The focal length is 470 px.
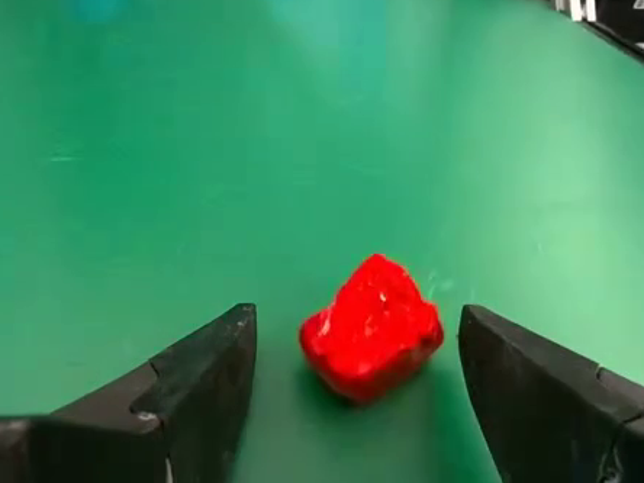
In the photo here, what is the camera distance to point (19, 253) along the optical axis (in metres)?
0.126

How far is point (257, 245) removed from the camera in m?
0.136

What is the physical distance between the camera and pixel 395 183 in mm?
162

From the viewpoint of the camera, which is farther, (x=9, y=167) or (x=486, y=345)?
(x=9, y=167)

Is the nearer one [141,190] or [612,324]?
[612,324]

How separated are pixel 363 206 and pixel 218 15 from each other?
17.0cm

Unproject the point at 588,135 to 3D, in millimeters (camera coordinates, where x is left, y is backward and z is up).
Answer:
(-112, -197, 45)

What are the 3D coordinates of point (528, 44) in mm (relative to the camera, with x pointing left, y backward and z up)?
(-117, -265, 112)

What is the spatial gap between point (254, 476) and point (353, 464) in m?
0.020

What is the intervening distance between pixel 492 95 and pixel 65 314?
19.4cm

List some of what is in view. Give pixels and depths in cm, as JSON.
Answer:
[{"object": "small red pepper", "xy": [373, 328], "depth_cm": 10.1}]

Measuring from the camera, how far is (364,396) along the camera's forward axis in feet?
0.325

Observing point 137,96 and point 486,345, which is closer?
point 486,345

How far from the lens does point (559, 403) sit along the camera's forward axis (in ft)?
0.237

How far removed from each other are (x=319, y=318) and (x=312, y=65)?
15.5cm

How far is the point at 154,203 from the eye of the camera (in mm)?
145

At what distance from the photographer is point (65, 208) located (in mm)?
140

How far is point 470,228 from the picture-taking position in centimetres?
14.9
